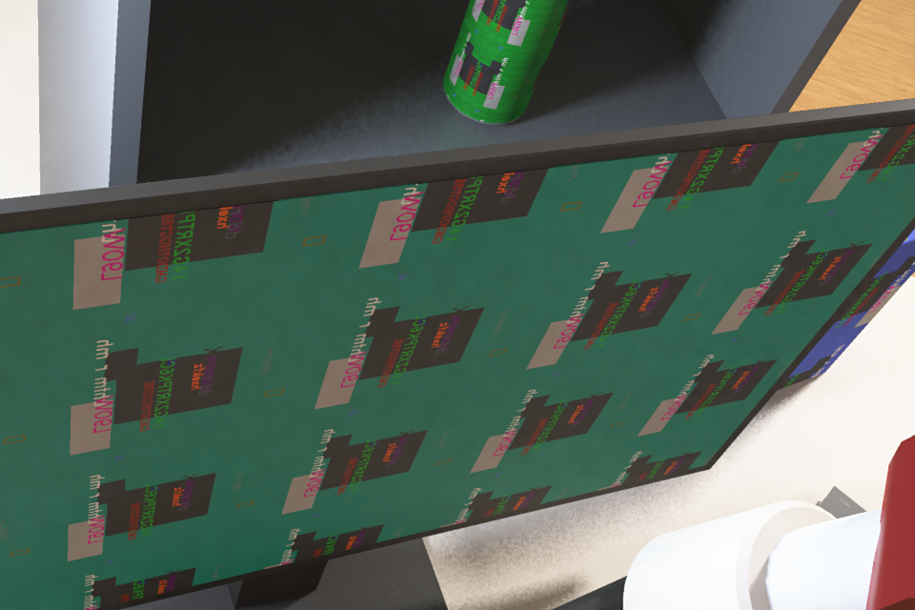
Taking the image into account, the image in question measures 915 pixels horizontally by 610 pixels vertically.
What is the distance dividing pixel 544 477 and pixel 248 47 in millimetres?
313

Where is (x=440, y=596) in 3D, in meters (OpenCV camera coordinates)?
(-0.011, 0.195, 0.864)

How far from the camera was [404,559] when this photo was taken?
2.865ft

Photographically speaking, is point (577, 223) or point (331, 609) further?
point (331, 609)

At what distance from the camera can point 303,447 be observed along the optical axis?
641 millimetres

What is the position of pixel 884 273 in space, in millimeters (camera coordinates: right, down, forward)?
(309, -23, 933)

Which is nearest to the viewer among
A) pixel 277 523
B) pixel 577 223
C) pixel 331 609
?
pixel 577 223

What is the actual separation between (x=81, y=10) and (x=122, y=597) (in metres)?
0.32

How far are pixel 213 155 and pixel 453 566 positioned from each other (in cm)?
34.6

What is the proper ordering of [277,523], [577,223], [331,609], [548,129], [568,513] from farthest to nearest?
[568,513]
[331,609]
[548,129]
[277,523]
[577,223]

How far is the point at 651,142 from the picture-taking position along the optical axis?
0.52m

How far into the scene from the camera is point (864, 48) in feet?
9.45

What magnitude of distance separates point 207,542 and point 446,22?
0.35 metres

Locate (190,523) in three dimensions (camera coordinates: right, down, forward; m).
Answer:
(-0.139, 0.113, 0.669)

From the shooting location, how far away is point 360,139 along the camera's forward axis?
73.9 centimetres

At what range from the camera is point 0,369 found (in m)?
0.49

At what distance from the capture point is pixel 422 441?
685mm

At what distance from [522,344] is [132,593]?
270mm

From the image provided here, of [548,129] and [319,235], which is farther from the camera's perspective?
[548,129]

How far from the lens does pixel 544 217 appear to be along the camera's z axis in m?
0.54

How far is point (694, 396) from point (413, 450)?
7.18 inches

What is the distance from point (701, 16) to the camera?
83.9cm
